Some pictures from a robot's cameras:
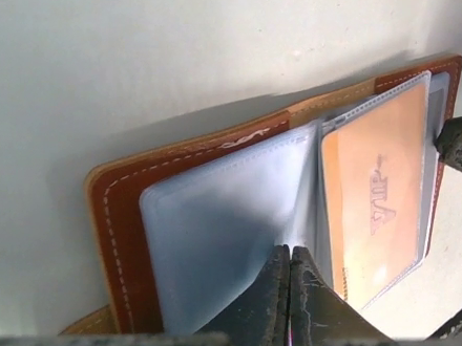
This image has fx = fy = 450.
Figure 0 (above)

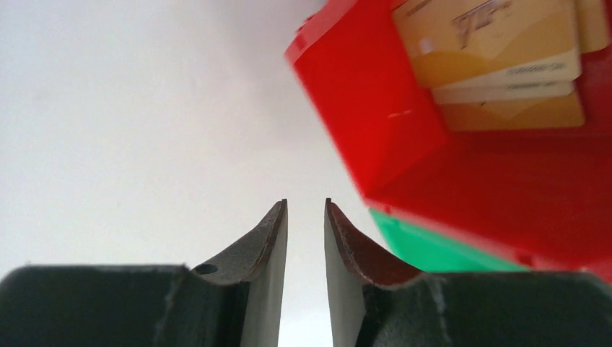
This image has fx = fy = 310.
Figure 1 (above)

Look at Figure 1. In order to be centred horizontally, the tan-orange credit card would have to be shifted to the left.
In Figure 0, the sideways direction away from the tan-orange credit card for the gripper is left.
